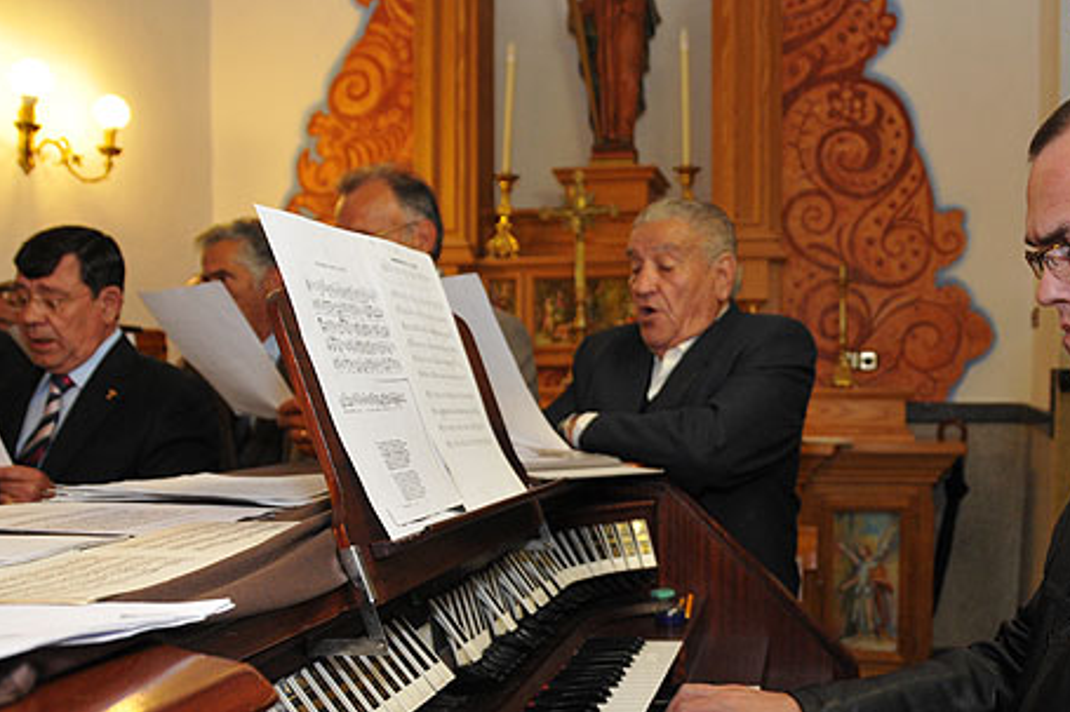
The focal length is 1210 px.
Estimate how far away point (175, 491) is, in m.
1.693
